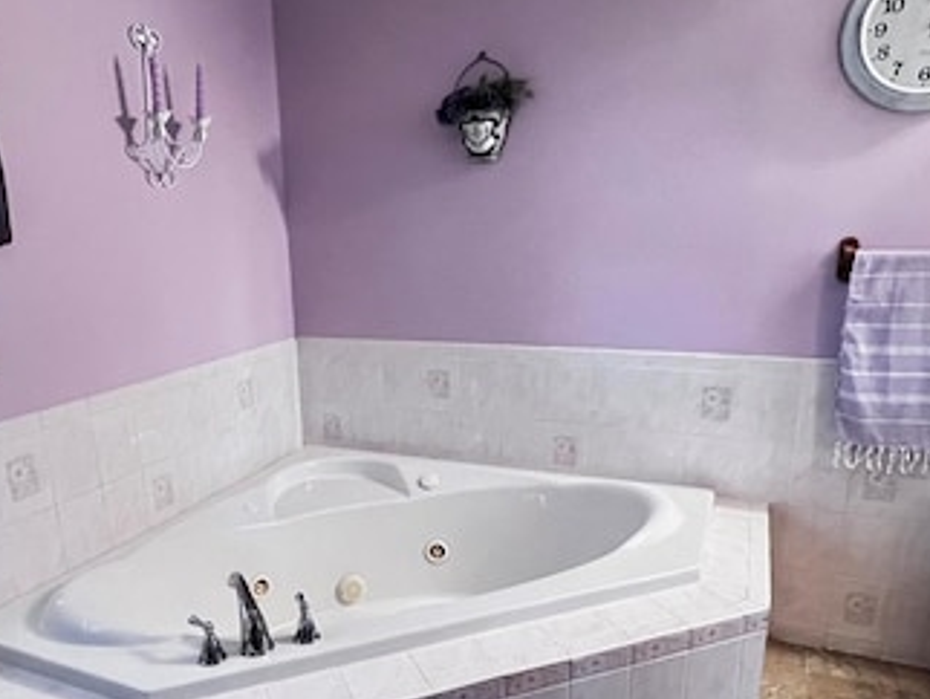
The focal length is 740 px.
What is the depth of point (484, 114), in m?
2.215
